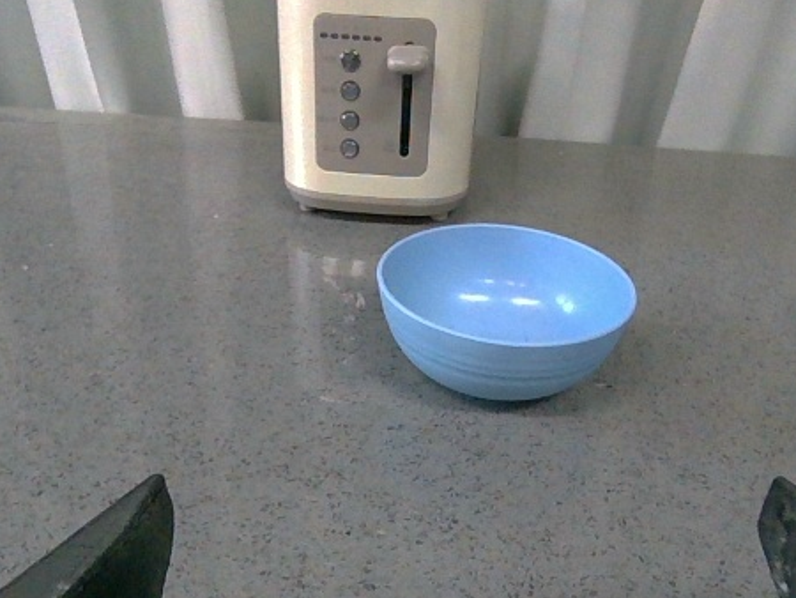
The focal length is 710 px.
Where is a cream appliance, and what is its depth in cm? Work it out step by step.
Position in the image: (381, 25)
Opposite edges: (282, 72), (476, 87)
Size in the image = sqrt((476 - 282)**2 + (87 - 72)**2) = 195 px
True size ~ 14.1 cm
Distance = focal length * true size / size in the image = 710 * 14.1 / 195 = 51.3 cm
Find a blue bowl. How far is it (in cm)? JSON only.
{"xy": [506, 312], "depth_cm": 43.4}
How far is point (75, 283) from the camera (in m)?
0.476
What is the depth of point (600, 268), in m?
0.394
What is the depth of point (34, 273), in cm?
48.7
